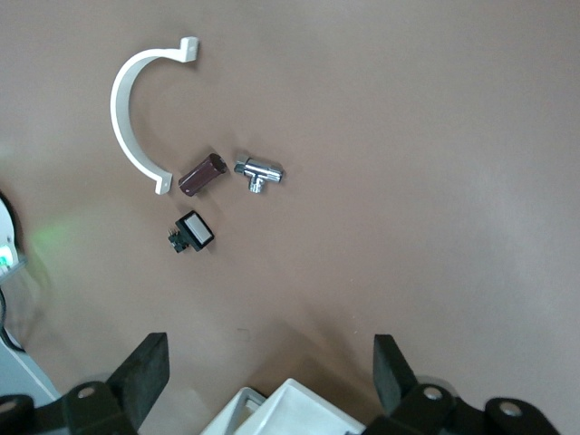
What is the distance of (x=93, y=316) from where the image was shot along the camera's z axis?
63.0 centimetres

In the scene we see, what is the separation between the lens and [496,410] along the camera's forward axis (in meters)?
0.096

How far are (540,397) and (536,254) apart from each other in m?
0.214

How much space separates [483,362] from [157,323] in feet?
1.650

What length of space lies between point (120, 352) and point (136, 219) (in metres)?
0.286

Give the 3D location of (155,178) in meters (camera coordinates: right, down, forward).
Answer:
(-0.182, -0.056, 0.463)

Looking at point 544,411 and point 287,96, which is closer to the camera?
point 287,96

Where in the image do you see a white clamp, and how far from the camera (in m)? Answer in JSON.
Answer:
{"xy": [124, 110], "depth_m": 0.457}

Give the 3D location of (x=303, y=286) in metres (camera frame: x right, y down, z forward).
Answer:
(0.014, 0.092, 0.494)

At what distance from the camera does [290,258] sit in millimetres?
482

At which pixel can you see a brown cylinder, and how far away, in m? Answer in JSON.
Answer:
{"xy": [201, 174], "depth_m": 0.441}

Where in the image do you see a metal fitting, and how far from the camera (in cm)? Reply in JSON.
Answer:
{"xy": [258, 170], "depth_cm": 42.6}

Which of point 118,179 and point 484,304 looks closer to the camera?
point 484,304

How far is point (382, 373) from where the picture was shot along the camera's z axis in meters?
0.137

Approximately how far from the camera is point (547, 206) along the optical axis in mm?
377

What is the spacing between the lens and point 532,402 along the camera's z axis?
46.9 centimetres

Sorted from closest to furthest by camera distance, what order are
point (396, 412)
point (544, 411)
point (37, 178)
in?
point (396, 412), point (544, 411), point (37, 178)

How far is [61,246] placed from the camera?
0.586 metres

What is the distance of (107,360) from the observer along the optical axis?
0.664 metres

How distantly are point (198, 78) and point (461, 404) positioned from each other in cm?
42.4
